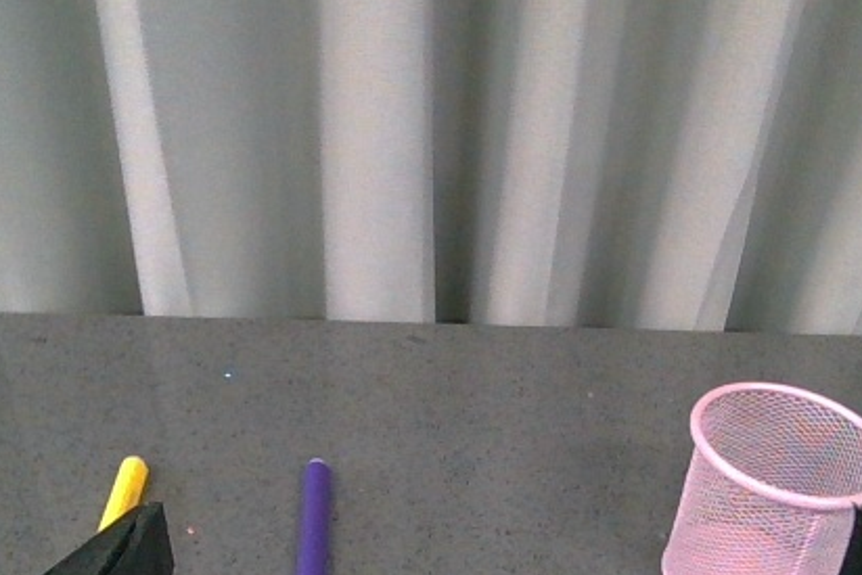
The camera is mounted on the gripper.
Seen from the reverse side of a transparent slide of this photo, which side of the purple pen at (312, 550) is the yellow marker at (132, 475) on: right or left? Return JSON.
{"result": "right"}
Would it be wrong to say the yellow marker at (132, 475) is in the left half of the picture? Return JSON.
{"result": "no"}
